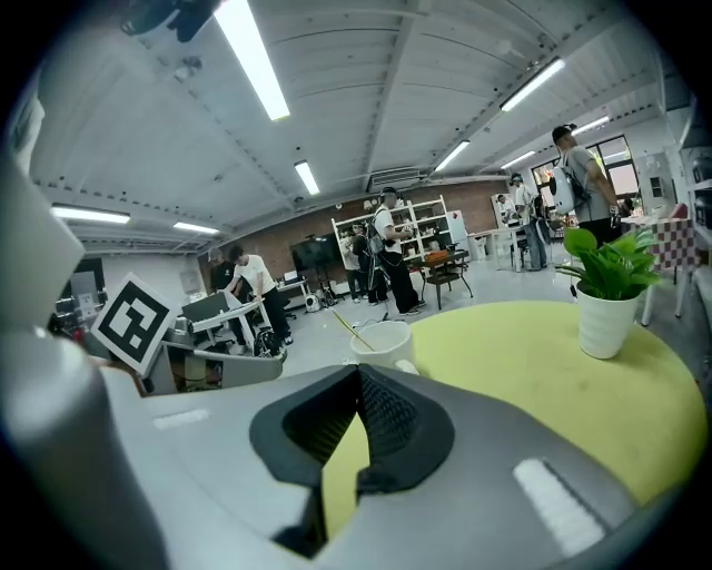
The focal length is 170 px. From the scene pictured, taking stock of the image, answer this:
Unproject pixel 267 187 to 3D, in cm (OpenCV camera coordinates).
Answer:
(-170.3, -179.7, 270.3)

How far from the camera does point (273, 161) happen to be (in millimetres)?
2254

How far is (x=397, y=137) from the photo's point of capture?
94.84 inches

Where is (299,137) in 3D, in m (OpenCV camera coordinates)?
(-0.837, -2.101, 1.910)

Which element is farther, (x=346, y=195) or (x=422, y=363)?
(x=346, y=195)

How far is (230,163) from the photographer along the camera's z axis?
1.847 meters

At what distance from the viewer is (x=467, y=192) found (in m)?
4.098

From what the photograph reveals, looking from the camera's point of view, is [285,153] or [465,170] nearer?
[285,153]

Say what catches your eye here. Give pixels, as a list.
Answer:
- cup [381,344]

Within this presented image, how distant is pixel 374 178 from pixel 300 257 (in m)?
2.734

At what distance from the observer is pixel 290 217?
4.251 m

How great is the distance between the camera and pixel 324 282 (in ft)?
14.765

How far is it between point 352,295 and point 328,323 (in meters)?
1.173

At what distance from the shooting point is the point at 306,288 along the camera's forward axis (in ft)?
14.201

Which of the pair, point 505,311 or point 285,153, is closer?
point 505,311

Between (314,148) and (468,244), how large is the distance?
431.1cm

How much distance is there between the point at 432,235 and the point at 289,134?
11.781ft

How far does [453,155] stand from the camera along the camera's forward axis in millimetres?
2532
